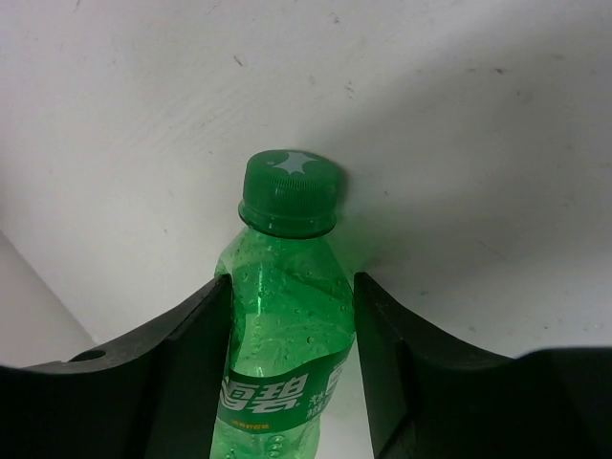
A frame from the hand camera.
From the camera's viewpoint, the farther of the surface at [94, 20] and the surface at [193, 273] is the surface at [193, 273].
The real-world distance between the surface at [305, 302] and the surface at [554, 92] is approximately 88 millimetres.
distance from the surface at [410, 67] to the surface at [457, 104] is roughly 15 millimetres
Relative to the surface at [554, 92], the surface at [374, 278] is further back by 61 millimetres.
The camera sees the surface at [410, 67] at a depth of 96 millimetres.
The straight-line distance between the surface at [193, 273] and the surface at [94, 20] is 132 millimetres.
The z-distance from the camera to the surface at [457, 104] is 95 millimetres.
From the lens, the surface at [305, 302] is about 125 millimetres away.
